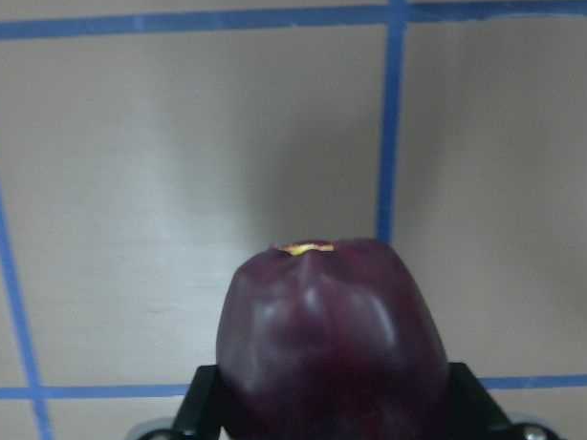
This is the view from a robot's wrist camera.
Between point column 226, row 289 and point column 274, row 382, the one that comes first in depth is point column 274, row 382.
Between point column 213, row 306 and point column 245, row 48, the one that comes first in depth is point column 245, row 48.
Point column 533, row 214 has a depth from the camera of 27.3cm.
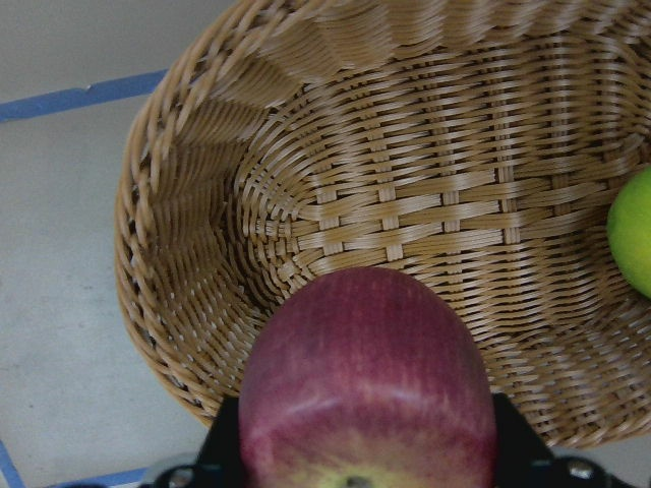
Between point column 378, row 145 and point column 280, row 321, the one that comes first in depth is point column 280, row 321.
Between point column 490, row 452 and point column 605, row 113, the one that comes first in depth is point column 490, row 452.
Point column 182, row 317 has a depth from the camera of 22.4cm.
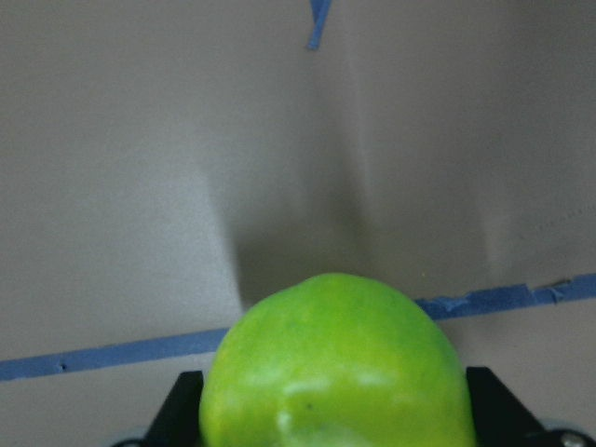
Between point column 142, row 307 and point column 270, row 411, the one that comes first in depth is point column 270, row 411.
Between point column 551, row 419 and point column 354, row 378, the one that comes first in depth is point column 354, row 378.
Point column 196, row 157 has a depth from the camera of 15.4cm.
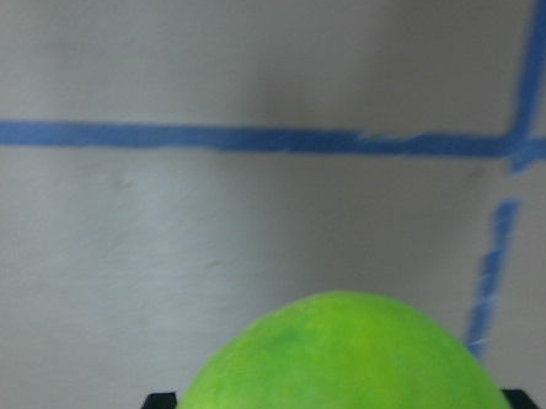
Point column 20, row 127 has a depth from the camera of 21.2cm.
